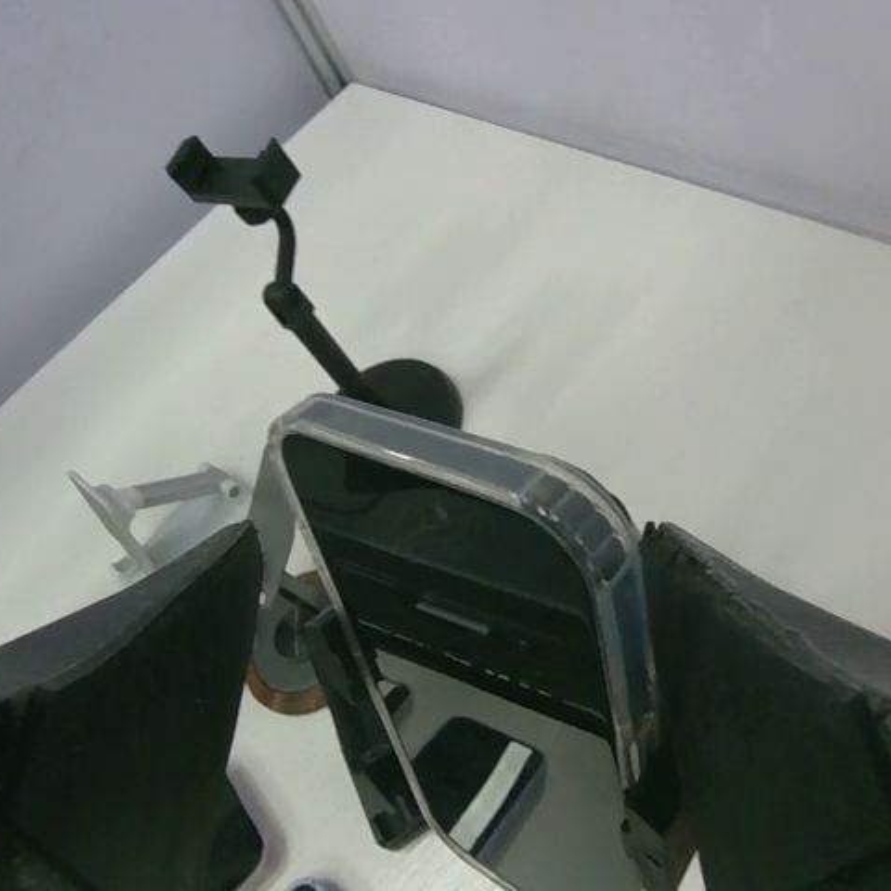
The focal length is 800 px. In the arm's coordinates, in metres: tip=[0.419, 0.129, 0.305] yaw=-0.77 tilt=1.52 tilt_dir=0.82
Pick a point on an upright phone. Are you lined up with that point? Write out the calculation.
Upright phone: at (474, 557)
Spot straight below the gripper: (449, 538)
Error right in the picture ~ 0.010 m
Error up in the picture ~ -0.013 m
Picture right, in the arm's axes = (cos(yaw), sin(yaw)) = (cos(-0.77), sin(-0.77)) = (0.718, -0.696)
Picture up, in the arm's axes = (-sin(yaw), cos(yaw)) = (0.696, 0.718)
Move = error right * picture right + error up * picture up = 0.010 * (0.718, -0.696) + (-0.013) * (0.696, 0.718) = (-0.002, -0.016) m
New position = tip + move = (0.419, 0.129) + (-0.002, -0.016) = (0.417, 0.113) m
Length of the move = sqrt((-0.002)**2 + (-0.016)**2) = 0.016 m
Lined up (within 0.02 m)? 0.016 < 0.02, so yes
